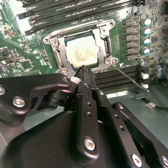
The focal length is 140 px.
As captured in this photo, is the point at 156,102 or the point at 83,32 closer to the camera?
the point at 83,32

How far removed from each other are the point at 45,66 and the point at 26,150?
0.181 meters

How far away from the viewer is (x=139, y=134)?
9.9 centimetres

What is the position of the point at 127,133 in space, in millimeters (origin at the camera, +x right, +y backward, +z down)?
(25, -82, 29)

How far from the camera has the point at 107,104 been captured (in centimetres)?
11.1

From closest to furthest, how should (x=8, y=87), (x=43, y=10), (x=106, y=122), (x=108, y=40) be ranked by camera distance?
(x=8, y=87)
(x=106, y=122)
(x=43, y=10)
(x=108, y=40)

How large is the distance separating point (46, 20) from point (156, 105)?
0.200 meters

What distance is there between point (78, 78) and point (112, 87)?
12.6 cm

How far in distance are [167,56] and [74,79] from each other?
170 millimetres

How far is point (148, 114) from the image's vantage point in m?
0.210

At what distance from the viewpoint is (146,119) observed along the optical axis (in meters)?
0.205

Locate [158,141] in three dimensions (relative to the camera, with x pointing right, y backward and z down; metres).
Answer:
(0.050, -0.096, 0.039)

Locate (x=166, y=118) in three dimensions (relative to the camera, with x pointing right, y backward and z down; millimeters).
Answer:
(113, -198, 48)

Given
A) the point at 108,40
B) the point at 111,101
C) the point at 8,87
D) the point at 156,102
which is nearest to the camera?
the point at 8,87

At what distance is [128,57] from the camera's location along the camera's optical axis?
0.212 meters

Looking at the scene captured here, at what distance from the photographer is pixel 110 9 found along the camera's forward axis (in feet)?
0.586

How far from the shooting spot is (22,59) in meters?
0.211

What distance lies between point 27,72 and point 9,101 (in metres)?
0.173

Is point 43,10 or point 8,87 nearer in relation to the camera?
point 8,87

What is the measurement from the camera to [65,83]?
10.8 cm

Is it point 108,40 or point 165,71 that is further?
point 165,71

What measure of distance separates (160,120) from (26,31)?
22.4 centimetres

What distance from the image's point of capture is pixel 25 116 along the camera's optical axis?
0.220ft
